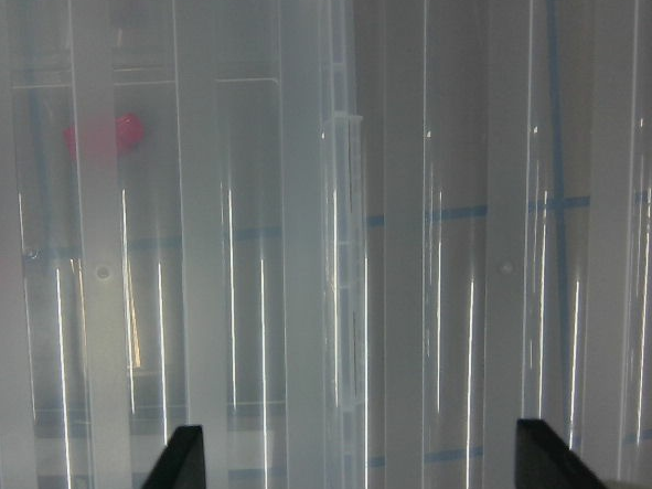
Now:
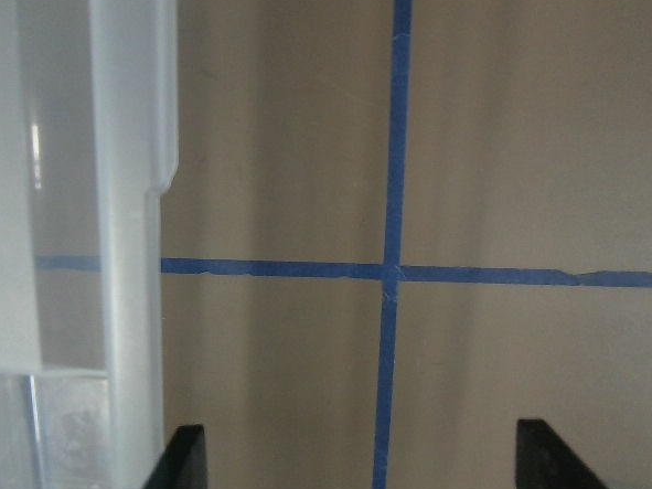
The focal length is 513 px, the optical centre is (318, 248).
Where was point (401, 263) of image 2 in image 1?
[564, 196]
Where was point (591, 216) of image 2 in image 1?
out of view
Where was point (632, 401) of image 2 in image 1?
out of view
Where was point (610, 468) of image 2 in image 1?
out of view
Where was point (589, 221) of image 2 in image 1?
out of view
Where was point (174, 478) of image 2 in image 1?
on the gripper
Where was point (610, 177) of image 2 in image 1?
out of view
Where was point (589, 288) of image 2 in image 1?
out of view
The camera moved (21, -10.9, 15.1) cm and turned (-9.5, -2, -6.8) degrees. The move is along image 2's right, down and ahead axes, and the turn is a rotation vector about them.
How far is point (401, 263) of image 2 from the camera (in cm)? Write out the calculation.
In image 1: (564, 196)
Lens distortion: small
Without the rotation = (564, 196) rotated by (9.5, 2, 6.8) degrees = (603, 139)
Disparity in x = 603 - 401 = 202 px
Pixels from centre = 603 - 318 = 285 px
Depth = (focal length * move right - pixels from centre * move ahead) / disparity = (513 * 21 - 285 * 15.1) / 202 = (10773 - 4303.5) / 202 = 6469.5 / 202 = 32.0 cm
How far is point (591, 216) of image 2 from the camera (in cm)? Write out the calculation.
In image 1: out of view, so can't triangulate
Depth ~ 30.4 cm
